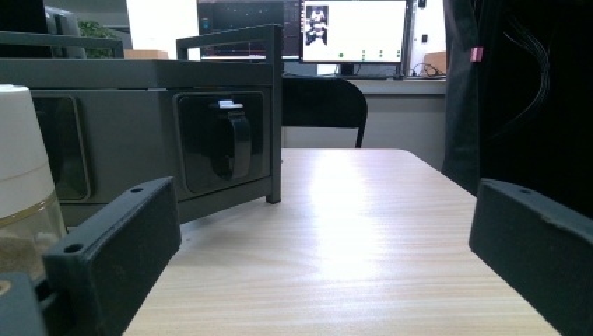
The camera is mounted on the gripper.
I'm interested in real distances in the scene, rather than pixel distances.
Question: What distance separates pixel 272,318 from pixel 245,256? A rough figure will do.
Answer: approximately 2 inches

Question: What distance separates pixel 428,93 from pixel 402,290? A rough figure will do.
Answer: approximately 64 inches

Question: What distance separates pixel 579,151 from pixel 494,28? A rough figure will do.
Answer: approximately 22 inches

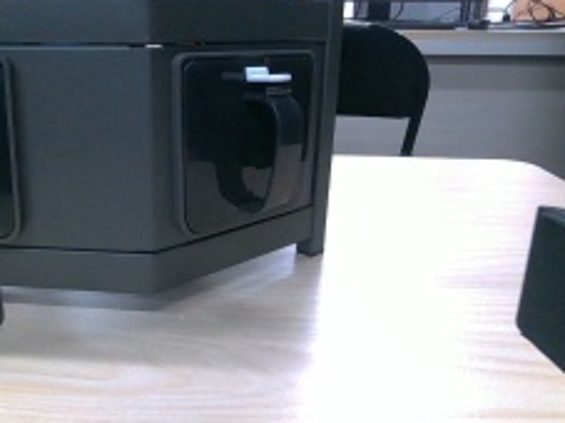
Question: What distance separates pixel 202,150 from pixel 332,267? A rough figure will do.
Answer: approximately 4 inches

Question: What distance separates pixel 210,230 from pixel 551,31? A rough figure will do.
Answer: approximately 64 inches

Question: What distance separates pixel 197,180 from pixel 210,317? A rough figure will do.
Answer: approximately 2 inches

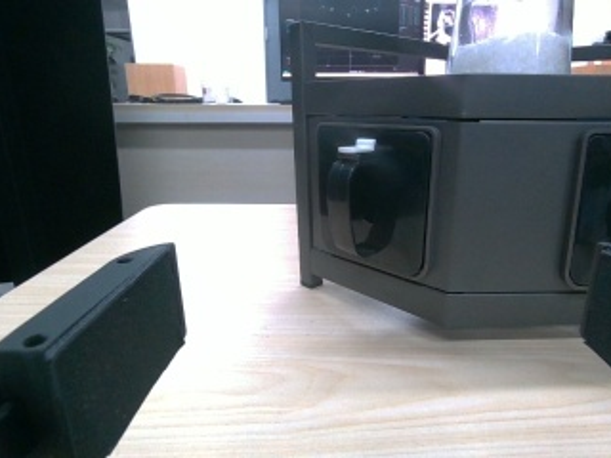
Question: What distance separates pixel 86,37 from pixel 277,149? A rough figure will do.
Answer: approximately 27 inches

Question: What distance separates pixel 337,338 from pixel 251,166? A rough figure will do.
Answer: approximately 57 inches

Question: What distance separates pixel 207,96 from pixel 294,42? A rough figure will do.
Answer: approximately 60 inches

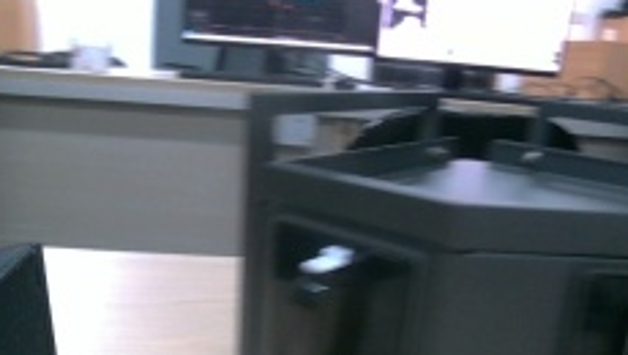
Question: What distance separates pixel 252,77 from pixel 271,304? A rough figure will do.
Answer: approximately 63 inches

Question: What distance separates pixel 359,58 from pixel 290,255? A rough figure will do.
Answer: approximately 69 inches

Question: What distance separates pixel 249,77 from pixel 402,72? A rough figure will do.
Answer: approximately 21 inches

